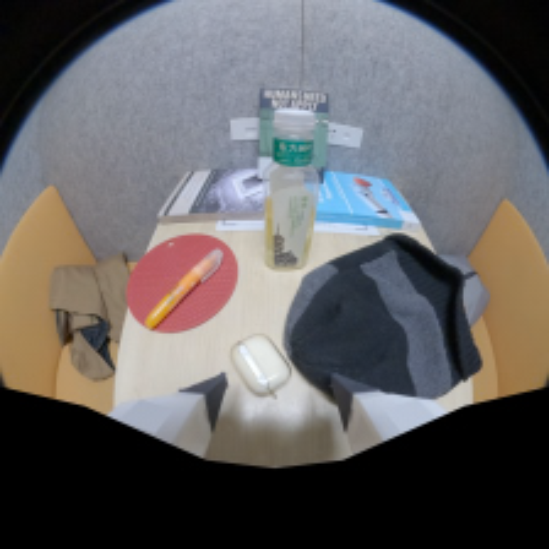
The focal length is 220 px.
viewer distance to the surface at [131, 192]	47.9 cm.
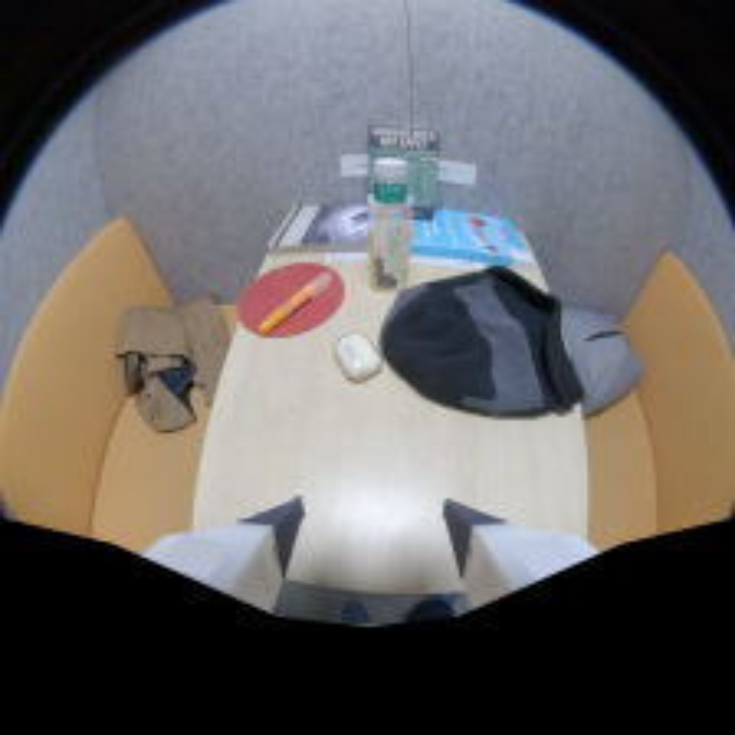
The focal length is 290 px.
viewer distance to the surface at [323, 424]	30.8 cm.
